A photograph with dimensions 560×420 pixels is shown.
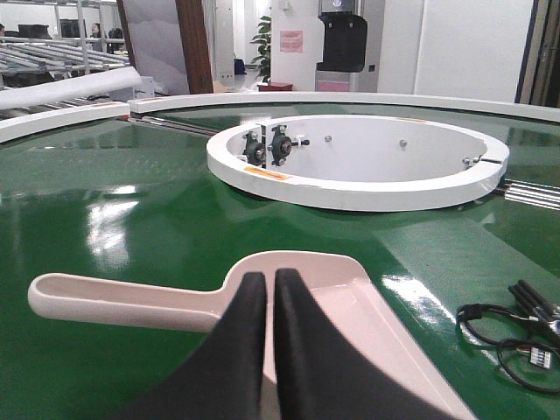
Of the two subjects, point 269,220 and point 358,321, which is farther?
point 269,220

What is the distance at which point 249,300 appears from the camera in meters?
0.098

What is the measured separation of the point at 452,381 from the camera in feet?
1.074

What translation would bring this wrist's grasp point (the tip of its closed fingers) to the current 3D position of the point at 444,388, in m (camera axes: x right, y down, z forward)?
(0.129, 0.113, 0.194)

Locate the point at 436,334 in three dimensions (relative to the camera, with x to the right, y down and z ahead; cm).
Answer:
(14.8, 12.4, 37.8)

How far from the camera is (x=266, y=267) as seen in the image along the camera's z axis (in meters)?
0.396

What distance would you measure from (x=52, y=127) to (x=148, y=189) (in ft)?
1.864

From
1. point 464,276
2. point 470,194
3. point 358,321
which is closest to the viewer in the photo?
point 358,321

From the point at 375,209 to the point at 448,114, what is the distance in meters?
1.001

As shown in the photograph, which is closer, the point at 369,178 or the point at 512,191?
the point at 512,191

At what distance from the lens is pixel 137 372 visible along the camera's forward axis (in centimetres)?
33.3

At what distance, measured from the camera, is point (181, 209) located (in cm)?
63.6

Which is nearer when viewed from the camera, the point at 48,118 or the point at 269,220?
the point at 269,220

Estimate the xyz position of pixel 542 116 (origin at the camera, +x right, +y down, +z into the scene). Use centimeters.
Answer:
(85.3, -23.1, 133.4)

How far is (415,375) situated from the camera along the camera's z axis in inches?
12.90

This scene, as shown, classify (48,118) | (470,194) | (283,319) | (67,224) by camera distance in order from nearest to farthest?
(283,319)
(67,224)
(470,194)
(48,118)

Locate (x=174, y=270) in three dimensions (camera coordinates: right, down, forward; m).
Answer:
(-0.100, 0.087, 0.475)

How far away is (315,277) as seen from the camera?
43.0cm

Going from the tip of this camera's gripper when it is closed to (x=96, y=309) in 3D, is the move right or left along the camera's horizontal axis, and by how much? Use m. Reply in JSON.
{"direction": "left", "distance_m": 0.104}

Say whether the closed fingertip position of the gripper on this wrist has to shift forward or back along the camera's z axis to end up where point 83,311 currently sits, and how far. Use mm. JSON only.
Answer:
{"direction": "forward", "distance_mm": 147}

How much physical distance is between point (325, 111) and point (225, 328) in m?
1.469

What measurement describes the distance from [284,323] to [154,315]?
0.686 ft

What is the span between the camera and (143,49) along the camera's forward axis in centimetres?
207.8

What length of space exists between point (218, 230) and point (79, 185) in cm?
30.2

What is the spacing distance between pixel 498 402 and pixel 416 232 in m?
0.278

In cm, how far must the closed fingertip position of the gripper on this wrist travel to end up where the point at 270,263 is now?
28.1

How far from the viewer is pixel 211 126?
1.237 m
